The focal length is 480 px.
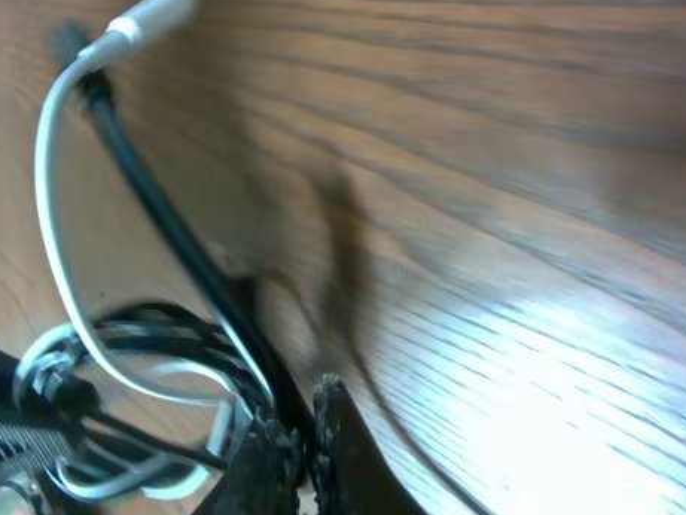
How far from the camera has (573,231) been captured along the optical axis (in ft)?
0.439

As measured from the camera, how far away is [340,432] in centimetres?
7.5

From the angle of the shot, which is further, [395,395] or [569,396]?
[395,395]

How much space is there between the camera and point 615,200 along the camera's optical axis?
0.126m

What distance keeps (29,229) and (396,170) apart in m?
0.448

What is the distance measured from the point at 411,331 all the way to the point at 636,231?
0.247 ft

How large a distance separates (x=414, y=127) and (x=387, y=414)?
106mm

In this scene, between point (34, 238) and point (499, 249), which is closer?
point (499, 249)

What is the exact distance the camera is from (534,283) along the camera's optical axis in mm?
143

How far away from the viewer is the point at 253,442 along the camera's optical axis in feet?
0.234

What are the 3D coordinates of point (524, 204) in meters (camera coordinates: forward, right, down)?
(0.141, 0.051, -0.015)

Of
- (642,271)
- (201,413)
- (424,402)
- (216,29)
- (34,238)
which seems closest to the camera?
(642,271)

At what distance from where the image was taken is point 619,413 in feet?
0.438

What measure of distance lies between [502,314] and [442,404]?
1.60 inches

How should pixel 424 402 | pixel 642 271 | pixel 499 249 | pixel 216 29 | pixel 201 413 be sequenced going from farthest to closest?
1. pixel 201 413
2. pixel 216 29
3. pixel 424 402
4. pixel 499 249
5. pixel 642 271

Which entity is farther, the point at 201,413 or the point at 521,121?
the point at 201,413

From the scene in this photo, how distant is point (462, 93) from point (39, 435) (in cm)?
18.6

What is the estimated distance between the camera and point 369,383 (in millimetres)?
190

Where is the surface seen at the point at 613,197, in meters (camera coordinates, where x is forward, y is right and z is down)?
(0.127, 0.067, -0.015)

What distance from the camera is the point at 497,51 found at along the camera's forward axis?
5.46 inches

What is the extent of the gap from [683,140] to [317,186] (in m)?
0.115

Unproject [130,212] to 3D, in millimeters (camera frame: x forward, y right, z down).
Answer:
(282, -130, -28)

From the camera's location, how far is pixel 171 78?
24.8 cm
